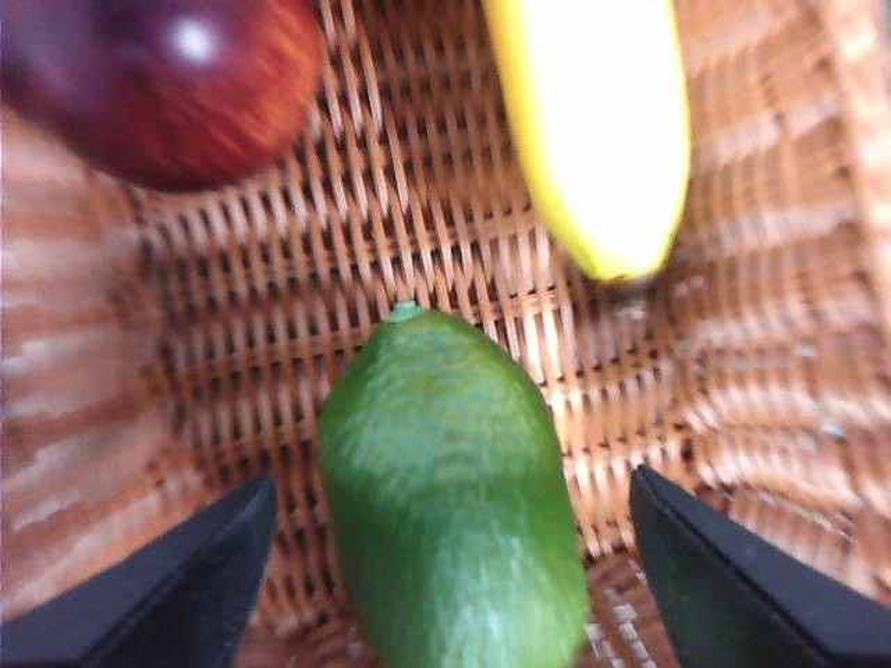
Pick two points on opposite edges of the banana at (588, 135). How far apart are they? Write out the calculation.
Physical span ~ 3.9 cm
Edges: (516, 147), (689, 120)
Span in the image = sqrt((689 - 516)**2 + (147 - 120)**2) = 175 px
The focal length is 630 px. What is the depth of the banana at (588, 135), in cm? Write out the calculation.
Depth = focal length * physical span / span in the image = 630 * 3.9 / 175 = 14.0 cm
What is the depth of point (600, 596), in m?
0.172
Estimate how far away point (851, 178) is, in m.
0.125
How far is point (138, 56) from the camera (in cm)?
10.9
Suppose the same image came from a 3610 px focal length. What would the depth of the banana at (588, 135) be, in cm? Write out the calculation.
Depth = focal length * physical span / span in the image = 3610 * 3.9 / 175 = 80.5 cm
